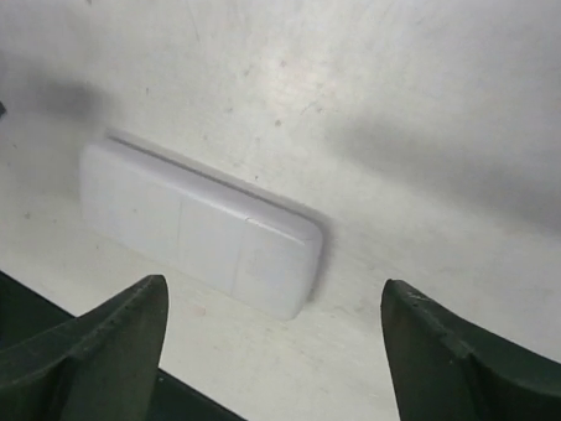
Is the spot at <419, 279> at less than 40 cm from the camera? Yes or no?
yes
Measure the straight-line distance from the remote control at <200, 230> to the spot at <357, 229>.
7.6 cm
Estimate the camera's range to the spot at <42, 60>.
25.7 cm
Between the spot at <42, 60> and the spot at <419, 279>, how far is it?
22.0 cm
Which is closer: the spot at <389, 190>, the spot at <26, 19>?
the spot at <389, 190>
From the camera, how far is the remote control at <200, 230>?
23.9 cm
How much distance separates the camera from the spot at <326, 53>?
19.3 cm
